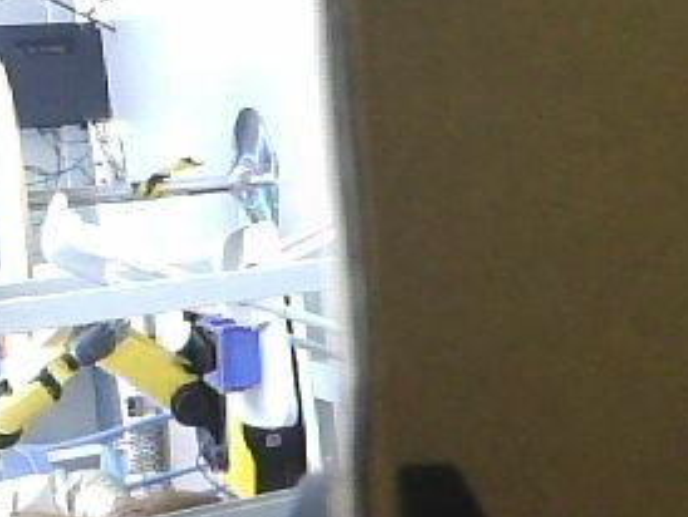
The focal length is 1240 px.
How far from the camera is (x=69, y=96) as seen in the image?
5.195 meters

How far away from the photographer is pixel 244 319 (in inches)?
99.84

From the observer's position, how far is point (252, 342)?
8.222ft

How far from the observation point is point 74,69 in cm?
519.7

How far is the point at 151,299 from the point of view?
1.844m
